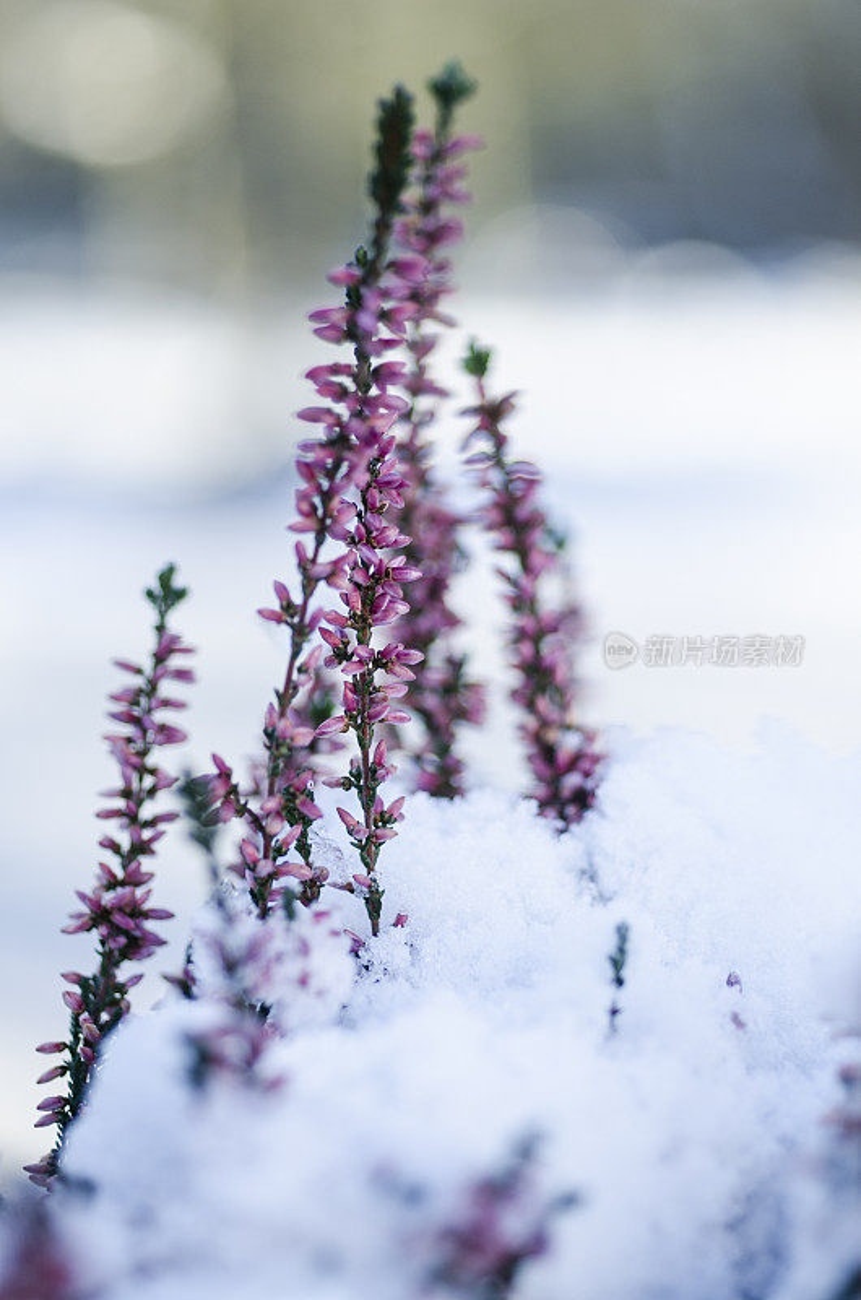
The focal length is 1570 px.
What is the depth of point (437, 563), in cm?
30.1
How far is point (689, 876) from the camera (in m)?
0.26
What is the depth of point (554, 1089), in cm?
19.8
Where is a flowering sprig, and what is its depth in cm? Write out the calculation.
Pixel: (330, 522)
Edge pixels: (265, 912), (402, 93)
Apparent size = sqrt((402 - 265)^2 + (912 - 93)^2) = 830 px
Real size ≈ 12.0 cm
Distance from the camera = focal length * real size / apparent size = 1570 * 12.0 / 830 = 22.7 cm
